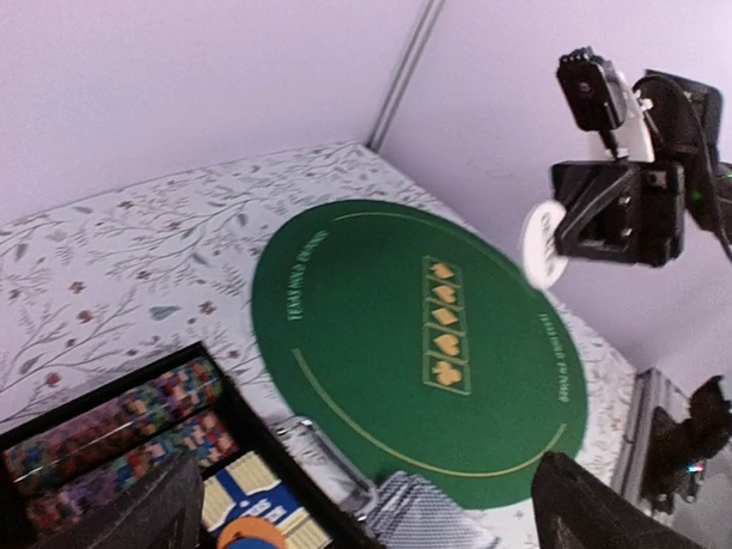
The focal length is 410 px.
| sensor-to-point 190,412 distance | 280 mm |
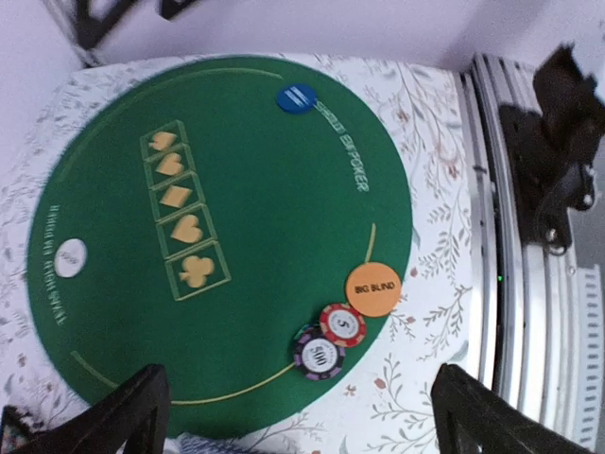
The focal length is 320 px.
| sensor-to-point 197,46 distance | 472 mm |
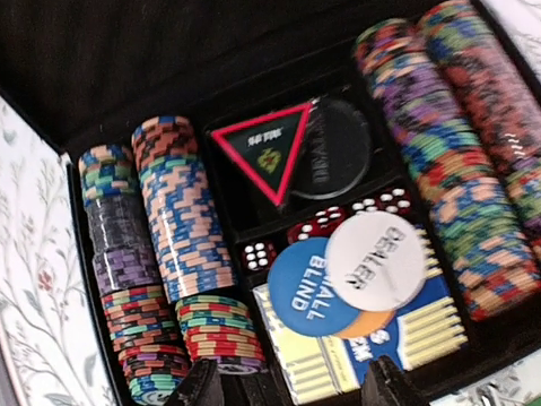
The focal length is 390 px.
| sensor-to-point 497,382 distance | 173 mm |
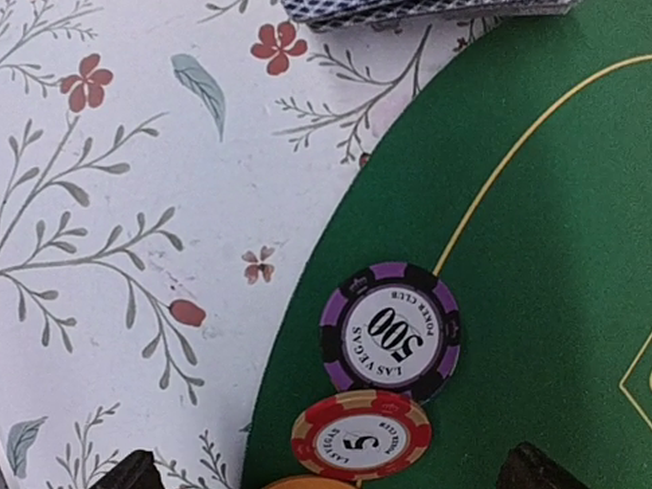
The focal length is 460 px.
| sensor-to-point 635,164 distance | 155 mm |
